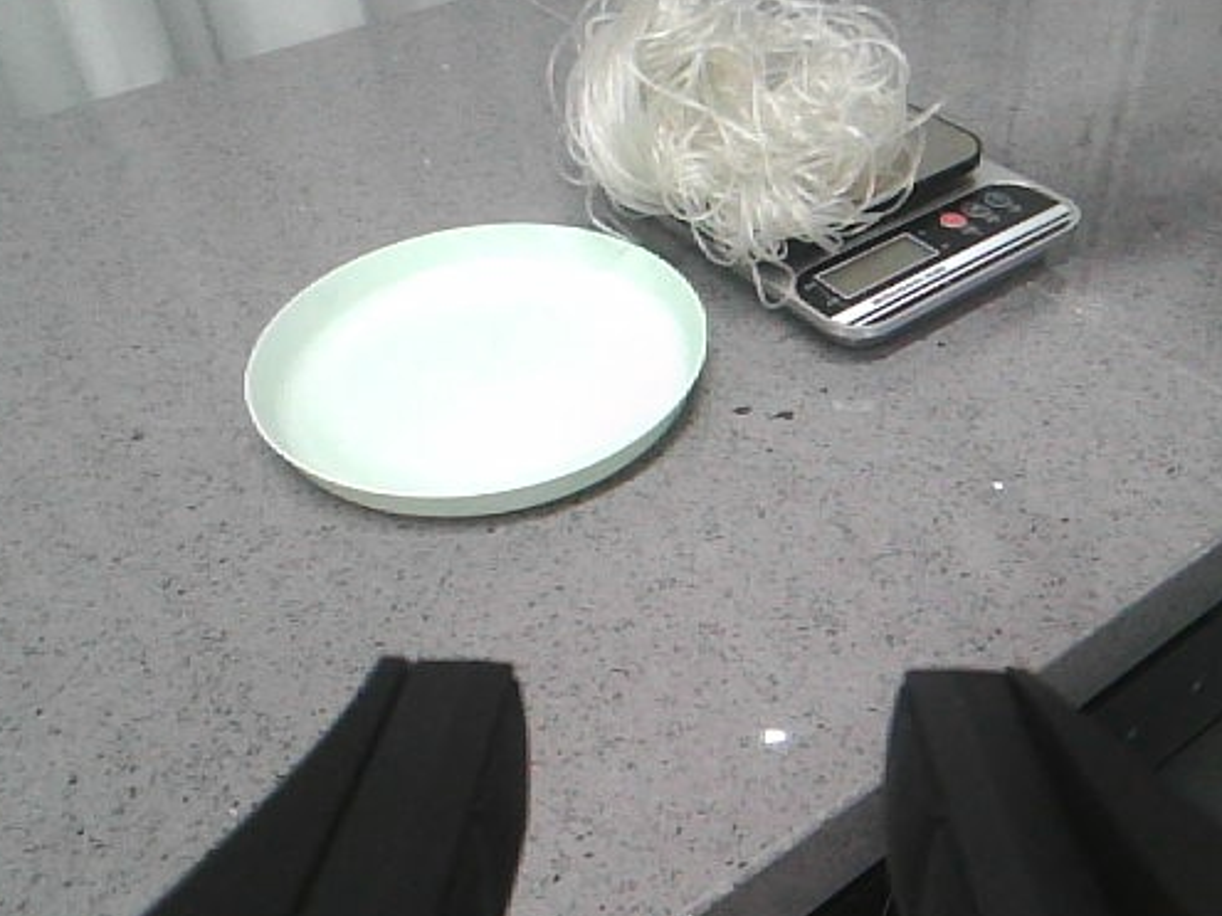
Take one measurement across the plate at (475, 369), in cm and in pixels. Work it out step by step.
True size ≈ 17.8 cm
Edges: (248, 370), (699, 370)
Size in the image = 699 - 248 = 451 px
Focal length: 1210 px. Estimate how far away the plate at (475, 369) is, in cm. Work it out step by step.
Depth = focal length · true size / size in the image = 1210 · 17.8 / 451 = 47.8 cm
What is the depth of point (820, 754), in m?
0.359
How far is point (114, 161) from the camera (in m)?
0.666
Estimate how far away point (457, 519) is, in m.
0.438
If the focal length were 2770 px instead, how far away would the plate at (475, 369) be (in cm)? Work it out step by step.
Depth = focal length · true size / size in the image = 2770 · 17.8 / 451 = 109.3 cm
